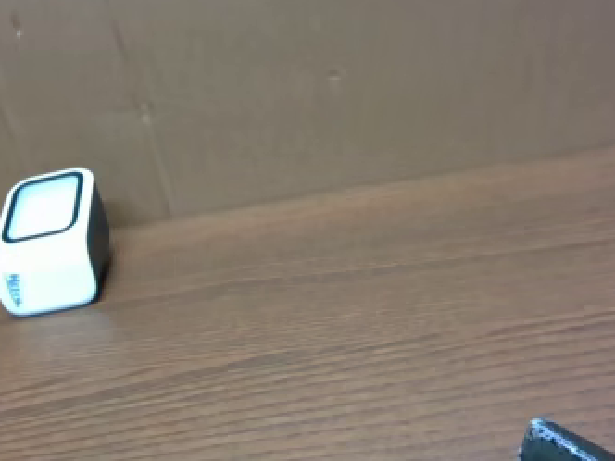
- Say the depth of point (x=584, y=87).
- Approximately 59.6 cm.
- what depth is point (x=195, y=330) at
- Approximately 44.9 cm.
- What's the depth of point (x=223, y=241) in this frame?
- Approximately 57.3 cm.
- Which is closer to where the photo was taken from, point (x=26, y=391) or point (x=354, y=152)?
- Point (x=26, y=391).
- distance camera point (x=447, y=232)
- Approximately 52.3 cm.
